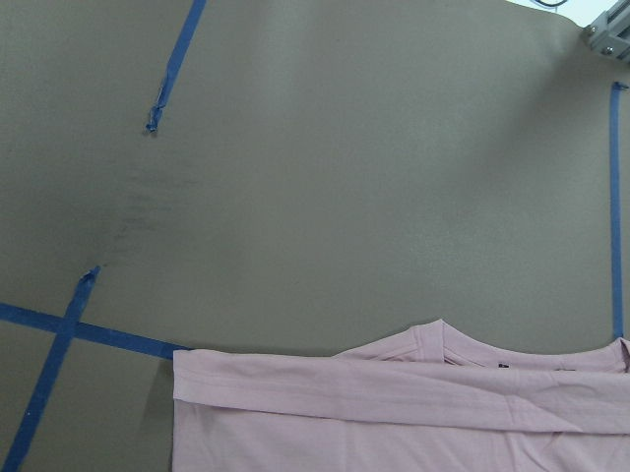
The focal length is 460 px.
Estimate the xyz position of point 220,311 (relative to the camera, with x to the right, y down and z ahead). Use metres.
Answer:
(-0.065, 0.049, 0.311)

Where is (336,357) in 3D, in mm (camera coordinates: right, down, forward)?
(14, 82, 316)

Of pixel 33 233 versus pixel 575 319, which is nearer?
pixel 33 233

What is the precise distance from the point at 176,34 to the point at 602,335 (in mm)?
420

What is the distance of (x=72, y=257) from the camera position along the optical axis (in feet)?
0.989

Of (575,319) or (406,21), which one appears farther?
(406,21)

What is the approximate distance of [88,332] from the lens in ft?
0.950

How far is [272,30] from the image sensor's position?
390 millimetres

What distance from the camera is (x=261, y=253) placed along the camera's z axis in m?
0.329

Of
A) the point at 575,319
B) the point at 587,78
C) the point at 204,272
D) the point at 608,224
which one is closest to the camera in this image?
the point at 204,272

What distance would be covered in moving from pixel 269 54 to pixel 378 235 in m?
0.177

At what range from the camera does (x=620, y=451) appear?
338 mm

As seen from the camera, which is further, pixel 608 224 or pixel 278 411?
pixel 608 224

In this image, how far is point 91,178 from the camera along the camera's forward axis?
320 mm

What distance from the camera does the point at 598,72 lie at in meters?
0.456

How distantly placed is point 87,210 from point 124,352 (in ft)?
0.329

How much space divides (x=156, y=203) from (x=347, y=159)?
0.150 metres

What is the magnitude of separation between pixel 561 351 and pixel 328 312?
7.36 inches

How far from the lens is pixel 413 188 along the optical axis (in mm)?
371

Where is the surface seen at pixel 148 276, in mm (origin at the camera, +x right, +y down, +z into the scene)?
(-112, 26, 308)

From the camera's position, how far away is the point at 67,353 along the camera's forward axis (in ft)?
0.930

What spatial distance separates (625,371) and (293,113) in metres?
0.334

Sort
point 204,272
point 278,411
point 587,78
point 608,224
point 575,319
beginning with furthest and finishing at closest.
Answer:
point 587,78, point 608,224, point 575,319, point 204,272, point 278,411
